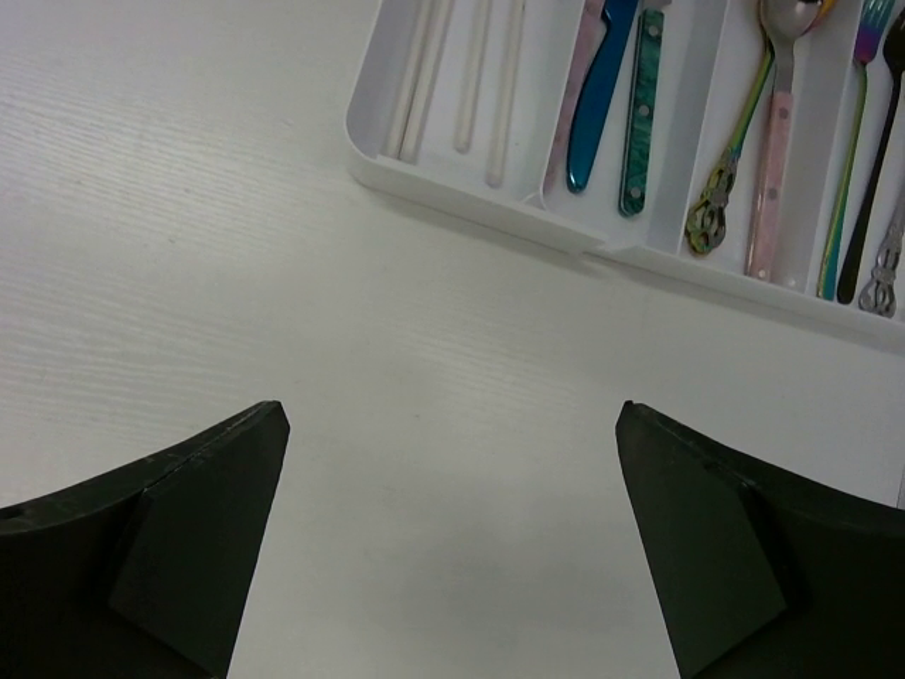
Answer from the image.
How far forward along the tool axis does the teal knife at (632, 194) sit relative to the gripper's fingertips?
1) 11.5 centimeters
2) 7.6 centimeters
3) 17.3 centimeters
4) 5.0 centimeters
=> 3
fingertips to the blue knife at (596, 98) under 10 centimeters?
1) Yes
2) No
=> 2
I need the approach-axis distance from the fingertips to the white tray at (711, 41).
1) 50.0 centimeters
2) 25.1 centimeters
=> 2
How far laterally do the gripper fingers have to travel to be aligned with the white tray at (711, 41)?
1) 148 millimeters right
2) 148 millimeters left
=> 1
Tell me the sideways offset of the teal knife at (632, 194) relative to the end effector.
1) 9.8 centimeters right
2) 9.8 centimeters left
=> 1
